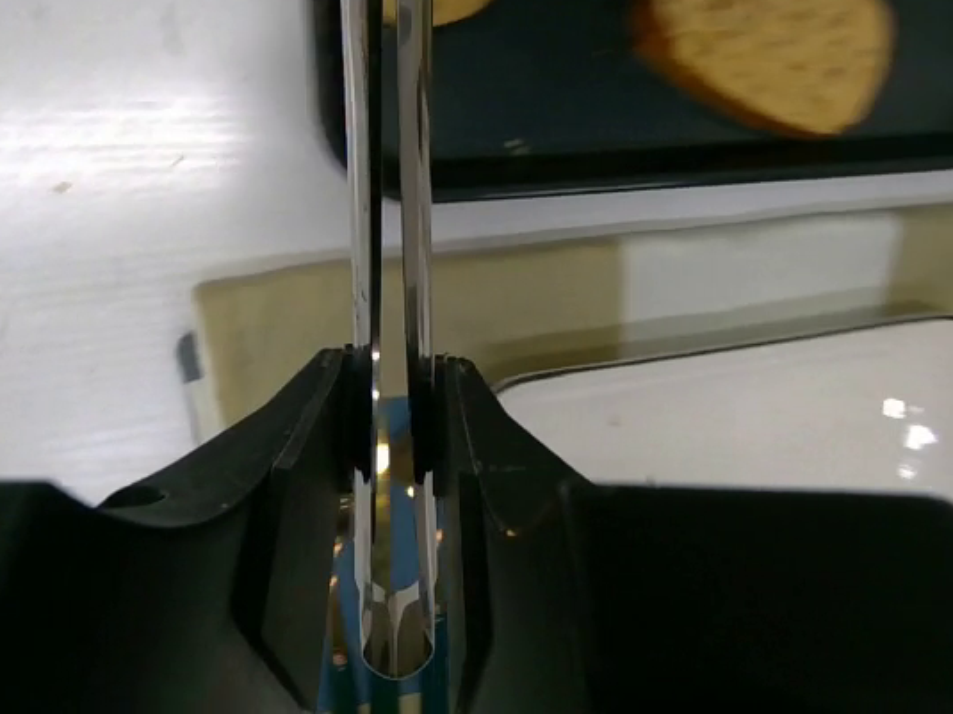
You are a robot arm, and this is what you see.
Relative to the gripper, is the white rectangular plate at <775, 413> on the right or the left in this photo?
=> Right
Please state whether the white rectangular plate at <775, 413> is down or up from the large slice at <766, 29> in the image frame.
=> Down
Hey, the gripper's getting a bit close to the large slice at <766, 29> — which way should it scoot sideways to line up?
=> Right
